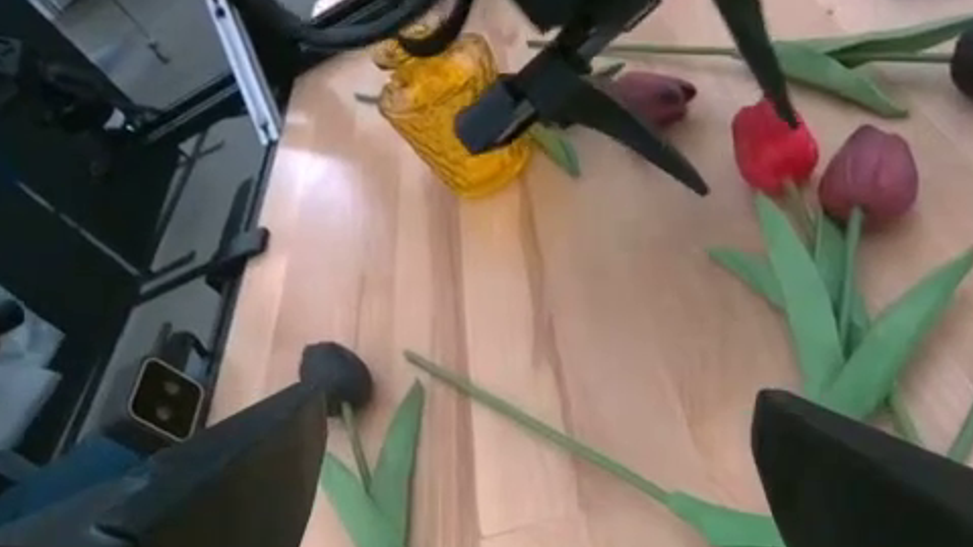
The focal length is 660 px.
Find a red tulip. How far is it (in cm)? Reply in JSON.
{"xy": [774, 147], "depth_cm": 28.2}
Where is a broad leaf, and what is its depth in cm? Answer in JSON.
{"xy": [395, 464], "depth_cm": 30.6}
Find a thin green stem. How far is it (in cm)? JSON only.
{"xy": [460, 383], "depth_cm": 32.0}
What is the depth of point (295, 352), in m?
0.401
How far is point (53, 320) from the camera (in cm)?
213.1
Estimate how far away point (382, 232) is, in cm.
43.3
